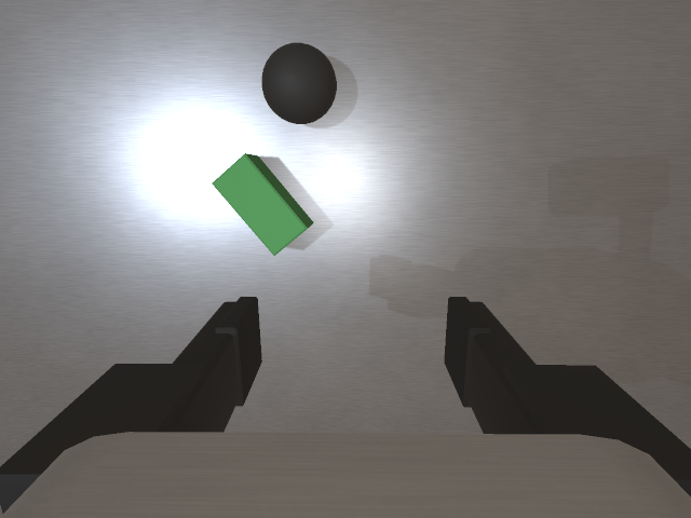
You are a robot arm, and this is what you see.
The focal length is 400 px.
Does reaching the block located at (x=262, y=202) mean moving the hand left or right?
left
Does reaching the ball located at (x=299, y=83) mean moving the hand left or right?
left
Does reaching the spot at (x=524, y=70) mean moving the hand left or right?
right
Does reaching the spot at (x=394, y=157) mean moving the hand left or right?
right
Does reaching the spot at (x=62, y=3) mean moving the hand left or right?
left
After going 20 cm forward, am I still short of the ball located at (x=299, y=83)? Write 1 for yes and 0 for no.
0
